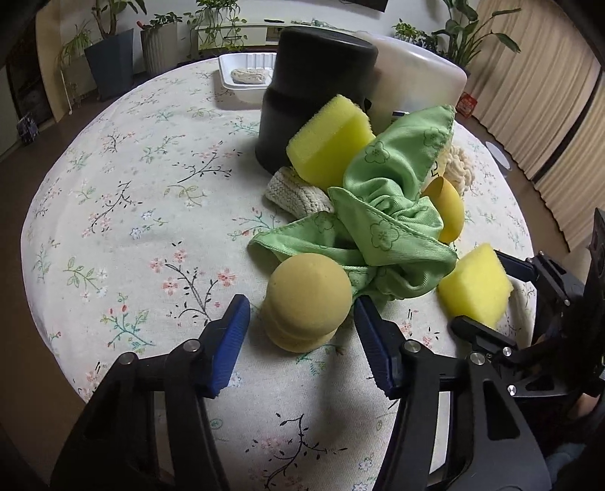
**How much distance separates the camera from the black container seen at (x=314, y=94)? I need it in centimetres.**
around 13cm

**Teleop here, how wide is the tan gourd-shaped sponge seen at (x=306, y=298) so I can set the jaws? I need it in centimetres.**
around 3cm

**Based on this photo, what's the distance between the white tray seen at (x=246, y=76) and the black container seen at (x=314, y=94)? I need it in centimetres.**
around 22cm

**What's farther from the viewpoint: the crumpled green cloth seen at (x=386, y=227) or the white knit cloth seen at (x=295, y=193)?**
the white knit cloth

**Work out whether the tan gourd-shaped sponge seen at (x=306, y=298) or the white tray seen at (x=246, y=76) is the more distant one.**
the white tray

